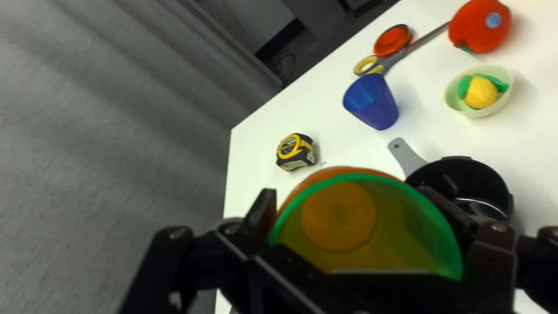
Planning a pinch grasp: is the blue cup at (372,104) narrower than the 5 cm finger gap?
nope
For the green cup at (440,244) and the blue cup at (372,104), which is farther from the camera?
the blue cup
